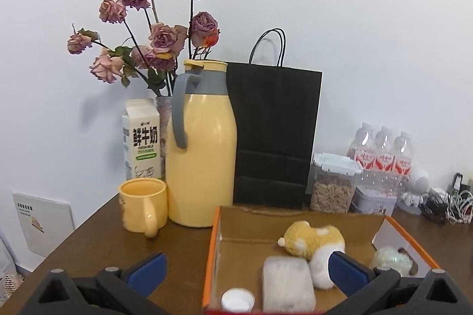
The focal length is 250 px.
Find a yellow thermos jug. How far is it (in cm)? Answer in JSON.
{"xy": [201, 130], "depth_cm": 42.0}
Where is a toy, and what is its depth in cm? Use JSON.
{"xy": [301, 240], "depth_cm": 39.7}
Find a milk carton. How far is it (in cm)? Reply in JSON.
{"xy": [141, 118], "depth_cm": 49.2}
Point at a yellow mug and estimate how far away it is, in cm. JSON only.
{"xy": [146, 218], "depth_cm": 39.2}
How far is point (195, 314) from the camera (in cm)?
28.8
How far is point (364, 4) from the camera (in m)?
0.50
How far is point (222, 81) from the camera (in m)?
0.43
